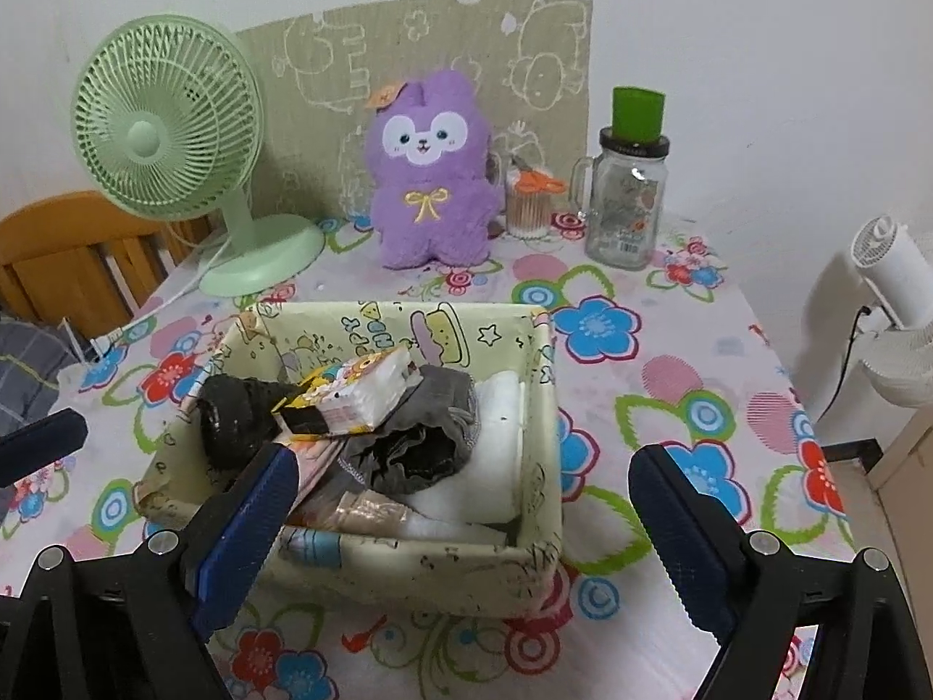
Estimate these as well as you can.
**Packing a shelf left to right in the order shown in the photo, does the purple plush bunny go in after or before the green desk fan?**
after

**After a horizontal mirror of the image, is the green desk fan found to the right or left of the purple plush bunny?**
right

